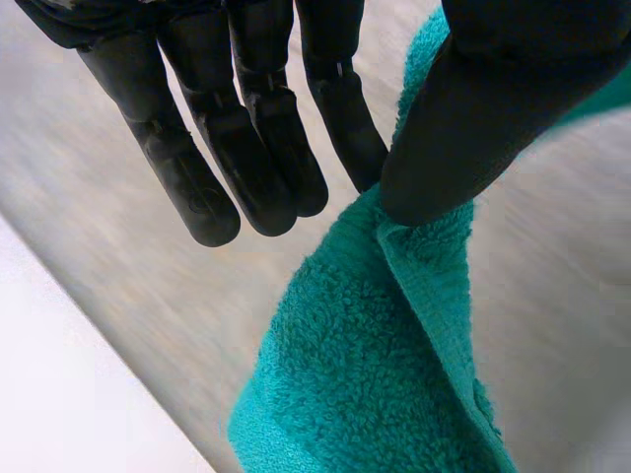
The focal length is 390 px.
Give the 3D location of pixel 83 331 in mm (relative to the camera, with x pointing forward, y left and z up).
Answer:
(643, 390, -154)

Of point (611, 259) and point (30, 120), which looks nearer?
point (611, 259)

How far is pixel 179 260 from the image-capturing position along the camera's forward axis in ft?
2.091

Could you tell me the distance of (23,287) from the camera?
0.674 m

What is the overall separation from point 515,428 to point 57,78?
39.09 inches

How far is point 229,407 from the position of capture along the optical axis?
0.580 meters

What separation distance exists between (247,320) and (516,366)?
15.50 inches

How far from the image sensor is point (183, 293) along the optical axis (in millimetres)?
626

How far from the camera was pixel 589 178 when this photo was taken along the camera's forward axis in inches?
22.53

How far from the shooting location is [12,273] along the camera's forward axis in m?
0.681

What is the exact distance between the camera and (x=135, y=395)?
1.988 ft

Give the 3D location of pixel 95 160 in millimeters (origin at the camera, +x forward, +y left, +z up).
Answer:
(706, 406, 147)

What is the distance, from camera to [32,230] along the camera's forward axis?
27.64 inches

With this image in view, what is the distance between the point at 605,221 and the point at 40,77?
1.029 m

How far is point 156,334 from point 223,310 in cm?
12.2

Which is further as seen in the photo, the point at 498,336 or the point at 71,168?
the point at 71,168

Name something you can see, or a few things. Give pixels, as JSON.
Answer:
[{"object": "towel", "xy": [375, 374]}]
